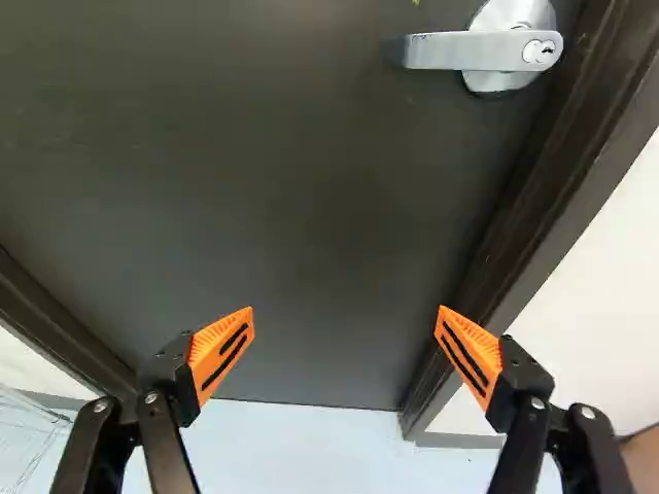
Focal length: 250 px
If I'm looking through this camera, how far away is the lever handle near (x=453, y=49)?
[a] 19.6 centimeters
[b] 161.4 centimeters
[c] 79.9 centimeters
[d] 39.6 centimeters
[a]
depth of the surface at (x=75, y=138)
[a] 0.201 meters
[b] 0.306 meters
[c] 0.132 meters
[b]
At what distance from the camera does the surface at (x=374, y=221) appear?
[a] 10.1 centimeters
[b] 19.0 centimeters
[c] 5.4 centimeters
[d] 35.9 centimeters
[d]
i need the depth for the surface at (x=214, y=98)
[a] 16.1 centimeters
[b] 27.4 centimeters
[b]
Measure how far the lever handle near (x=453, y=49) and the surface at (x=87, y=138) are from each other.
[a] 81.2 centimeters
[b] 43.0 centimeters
[b]
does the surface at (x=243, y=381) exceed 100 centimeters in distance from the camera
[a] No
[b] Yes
[a]
